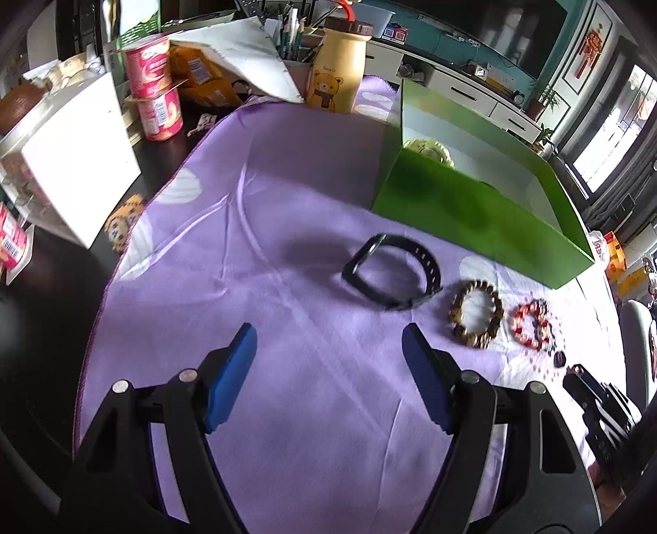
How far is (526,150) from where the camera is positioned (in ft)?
0.906

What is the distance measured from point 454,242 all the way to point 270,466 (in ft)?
0.765

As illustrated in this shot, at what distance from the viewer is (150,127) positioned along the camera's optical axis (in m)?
0.207

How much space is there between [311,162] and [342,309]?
0.492 feet

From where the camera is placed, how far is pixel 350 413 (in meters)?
0.133

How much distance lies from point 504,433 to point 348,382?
15.2 cm

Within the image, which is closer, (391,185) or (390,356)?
(390,356)

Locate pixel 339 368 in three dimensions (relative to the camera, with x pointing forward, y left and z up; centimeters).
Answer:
(14.7, -0.7, -6.7)

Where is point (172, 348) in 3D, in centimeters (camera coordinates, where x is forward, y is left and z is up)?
(13.0, 9.8, -5.5)

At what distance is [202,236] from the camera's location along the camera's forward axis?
0.172m

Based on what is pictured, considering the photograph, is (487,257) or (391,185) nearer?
(391,185)

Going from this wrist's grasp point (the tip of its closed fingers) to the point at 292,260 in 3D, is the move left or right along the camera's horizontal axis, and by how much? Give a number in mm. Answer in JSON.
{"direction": "left", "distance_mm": 25}

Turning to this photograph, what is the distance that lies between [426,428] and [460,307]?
0.317 feet

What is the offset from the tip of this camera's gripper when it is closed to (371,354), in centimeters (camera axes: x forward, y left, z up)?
(2.5, -2.8, -2.6)

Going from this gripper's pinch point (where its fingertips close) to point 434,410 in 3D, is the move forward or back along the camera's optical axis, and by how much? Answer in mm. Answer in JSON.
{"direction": "back", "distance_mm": 60}

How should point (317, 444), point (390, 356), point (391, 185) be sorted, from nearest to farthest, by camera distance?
point (317, 444)
point (390, 356)
point (391, 185)

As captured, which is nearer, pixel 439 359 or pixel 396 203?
pixel 439 359

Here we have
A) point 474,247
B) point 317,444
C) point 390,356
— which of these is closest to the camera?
point 317,444

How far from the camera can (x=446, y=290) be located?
0.193 meters

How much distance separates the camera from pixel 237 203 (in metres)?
0.193

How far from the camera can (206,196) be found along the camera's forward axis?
0.191m

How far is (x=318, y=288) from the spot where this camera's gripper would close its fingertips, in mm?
44

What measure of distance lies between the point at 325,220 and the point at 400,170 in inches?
2.80

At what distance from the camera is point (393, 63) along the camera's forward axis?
50.65 inches

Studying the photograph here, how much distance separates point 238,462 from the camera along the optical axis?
0.343 feet

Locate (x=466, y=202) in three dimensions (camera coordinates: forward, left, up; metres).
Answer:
(0.177, -0.110, 0.046)

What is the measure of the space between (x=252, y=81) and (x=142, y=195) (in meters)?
0.154
